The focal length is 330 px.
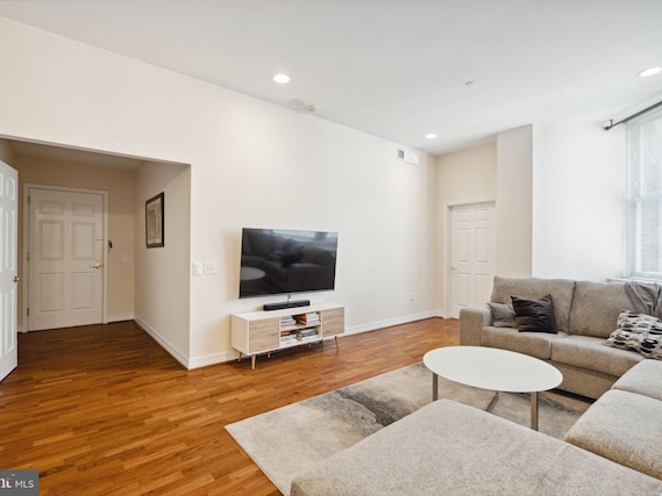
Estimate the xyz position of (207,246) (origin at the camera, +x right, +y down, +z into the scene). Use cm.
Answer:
(-128, -1, 340)

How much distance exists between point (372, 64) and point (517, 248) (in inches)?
121

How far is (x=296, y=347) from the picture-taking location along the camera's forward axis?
407cm

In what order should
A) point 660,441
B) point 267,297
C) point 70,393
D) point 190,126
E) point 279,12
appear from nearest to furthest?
point 660,441 → point 279,12 → point 70,393 → point 190,126 → point 267,297

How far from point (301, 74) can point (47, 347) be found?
4.30 metres

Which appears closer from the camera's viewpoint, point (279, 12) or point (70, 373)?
point (279, 12)

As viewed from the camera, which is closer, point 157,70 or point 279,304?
point 157,70

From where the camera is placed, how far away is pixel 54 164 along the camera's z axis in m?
4.88

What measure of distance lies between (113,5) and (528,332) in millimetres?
4257

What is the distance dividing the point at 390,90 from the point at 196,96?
1991 mm

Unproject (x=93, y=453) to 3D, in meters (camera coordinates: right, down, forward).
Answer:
(-1.41, 1.23, 1.95)

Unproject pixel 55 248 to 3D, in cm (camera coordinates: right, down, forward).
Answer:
(-410, 0, 487)

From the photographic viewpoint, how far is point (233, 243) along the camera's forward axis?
3.57 meters

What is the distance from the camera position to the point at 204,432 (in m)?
2.19

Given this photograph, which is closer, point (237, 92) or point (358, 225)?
point (237, 92)

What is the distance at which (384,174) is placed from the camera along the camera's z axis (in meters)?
5.10

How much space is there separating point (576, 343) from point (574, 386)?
1.16ft

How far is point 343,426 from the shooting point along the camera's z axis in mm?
2260

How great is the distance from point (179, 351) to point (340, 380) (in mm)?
1781

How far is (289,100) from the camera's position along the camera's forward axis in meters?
3.72

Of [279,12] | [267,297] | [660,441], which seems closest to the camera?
[660,441]

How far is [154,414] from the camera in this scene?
242 centimetres

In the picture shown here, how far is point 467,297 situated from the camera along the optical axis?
18.4 feet
